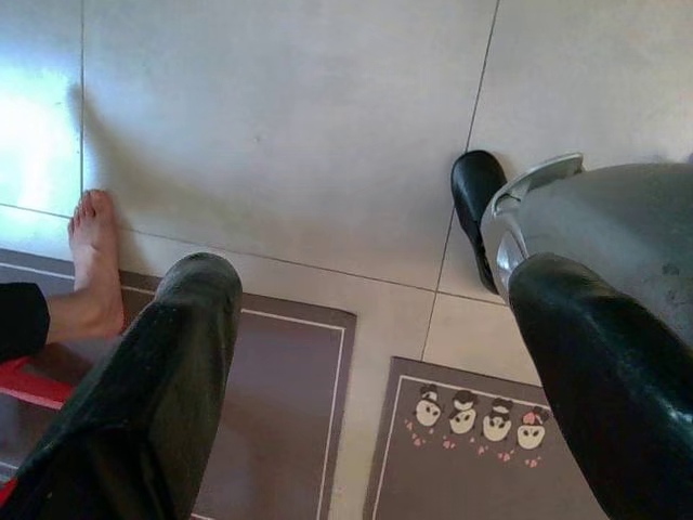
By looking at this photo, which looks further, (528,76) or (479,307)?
(479,307)

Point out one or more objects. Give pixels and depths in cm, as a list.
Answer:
- tiled floor (282, 120): 60.1 cm

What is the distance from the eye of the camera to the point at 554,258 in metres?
0.099

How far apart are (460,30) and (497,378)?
1.558 feet

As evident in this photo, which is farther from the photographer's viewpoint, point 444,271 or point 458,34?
point 444,271

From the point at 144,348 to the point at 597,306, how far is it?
0.070 metres

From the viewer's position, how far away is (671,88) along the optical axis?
0.522 m

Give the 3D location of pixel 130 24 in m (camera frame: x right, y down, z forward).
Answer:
(-0.301, -0.323, 0.610)

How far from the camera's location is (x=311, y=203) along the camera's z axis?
0.624 meters

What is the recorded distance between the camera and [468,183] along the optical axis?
545mm

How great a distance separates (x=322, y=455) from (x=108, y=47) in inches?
27.32

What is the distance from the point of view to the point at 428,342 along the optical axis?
65.0cm

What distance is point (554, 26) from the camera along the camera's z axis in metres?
0.530

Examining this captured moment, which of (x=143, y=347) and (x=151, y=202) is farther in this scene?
(x=151, y=202)

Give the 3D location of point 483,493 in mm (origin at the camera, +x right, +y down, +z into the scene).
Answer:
(211, 368, 688)

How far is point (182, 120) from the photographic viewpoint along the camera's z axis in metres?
0.623

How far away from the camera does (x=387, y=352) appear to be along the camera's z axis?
2.175 ft

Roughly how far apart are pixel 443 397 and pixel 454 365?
5.3cm
